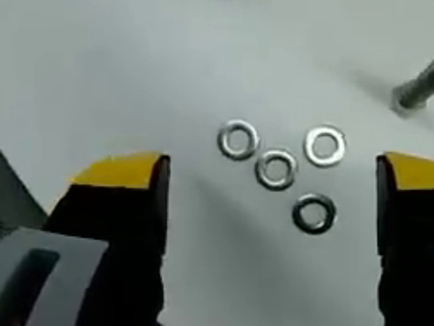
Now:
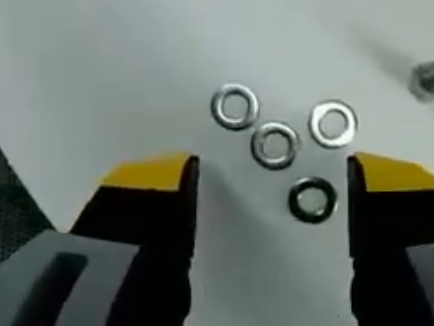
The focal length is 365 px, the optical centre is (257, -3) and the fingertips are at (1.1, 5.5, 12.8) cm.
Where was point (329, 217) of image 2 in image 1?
[330, 228]
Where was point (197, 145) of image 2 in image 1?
[207, 176]
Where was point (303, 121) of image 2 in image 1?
[299, 146]
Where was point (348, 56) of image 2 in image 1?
[334, 84]
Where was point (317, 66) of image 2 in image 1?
[307, 96]
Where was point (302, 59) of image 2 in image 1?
[292, 92]
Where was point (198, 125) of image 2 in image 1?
[208, 159]
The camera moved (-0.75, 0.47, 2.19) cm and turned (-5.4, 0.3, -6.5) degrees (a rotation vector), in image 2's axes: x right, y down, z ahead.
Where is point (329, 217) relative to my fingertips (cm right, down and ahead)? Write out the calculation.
In image 1: (330, 228)
Lens distortion: too large to triangulate
Estimated depth ≈ 12.1 cm
Right of the camera ≈ 2.8 cm
Down from the camera ≈ 8.6 cm
Offset = (right, down, depth) - fingertips = (2.8, 8.6, 12.1) - (1.1, 5.5, 12.8) = (1.7, 3.1, -0.7) cm
If I closed now, would that point be between the fingertips? no
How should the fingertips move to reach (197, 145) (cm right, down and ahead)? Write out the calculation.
In image 1: (207, 176)
Lens distortion: too large to triangulate
Estimated depth ≈ 13.7 cm
Right of the camera ≈ -2.4 cm
Down from the camera ≈ 6.0 cm
Offset = (right, down, depth) - fingertips = (-2.4, 6.0, 13.7) - (1.1, 5.5, 12.8) = (-3.5, 0.5, 0.9) cm
If I closed now, would that point be between the fingertips? maybe
